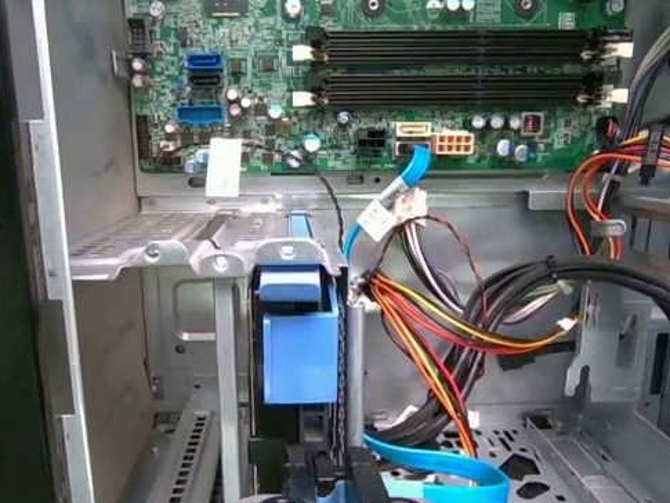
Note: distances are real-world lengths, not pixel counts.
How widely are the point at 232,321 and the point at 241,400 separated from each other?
0.082ft

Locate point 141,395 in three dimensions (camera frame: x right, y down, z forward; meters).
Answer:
(-0.101, 0.075, 0.276)

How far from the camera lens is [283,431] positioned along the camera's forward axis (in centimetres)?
16.1

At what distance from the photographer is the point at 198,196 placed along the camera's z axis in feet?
0.947

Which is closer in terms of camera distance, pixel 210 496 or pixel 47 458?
pixel 47 458

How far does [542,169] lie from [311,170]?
12.1 centimetres

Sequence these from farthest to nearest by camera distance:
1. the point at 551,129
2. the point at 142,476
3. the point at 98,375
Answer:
the point at 551,129 > the point at 142,476 > the point at 98,375

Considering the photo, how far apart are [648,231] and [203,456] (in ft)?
0.768

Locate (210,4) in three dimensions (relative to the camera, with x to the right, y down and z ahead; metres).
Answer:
(-0.060, -0.120, 0.262)

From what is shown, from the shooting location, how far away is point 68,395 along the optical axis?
5.50 inches

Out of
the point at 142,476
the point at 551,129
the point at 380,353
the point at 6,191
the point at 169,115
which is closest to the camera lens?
the point at 6,191

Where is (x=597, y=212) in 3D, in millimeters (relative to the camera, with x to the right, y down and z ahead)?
(130, -19, 280)

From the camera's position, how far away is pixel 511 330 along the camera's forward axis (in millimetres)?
325

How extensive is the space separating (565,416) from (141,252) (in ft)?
0.944

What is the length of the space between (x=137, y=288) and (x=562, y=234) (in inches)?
9.29

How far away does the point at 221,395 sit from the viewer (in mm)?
156

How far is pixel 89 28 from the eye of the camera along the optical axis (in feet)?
0.718

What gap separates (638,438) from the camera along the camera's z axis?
276 millimetres

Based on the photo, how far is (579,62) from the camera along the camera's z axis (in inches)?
10.95

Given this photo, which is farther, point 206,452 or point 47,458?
point 206,452

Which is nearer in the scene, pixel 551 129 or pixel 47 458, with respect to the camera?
pixel 47 458

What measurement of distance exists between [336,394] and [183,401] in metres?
0.186

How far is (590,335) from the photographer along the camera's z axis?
0.266m
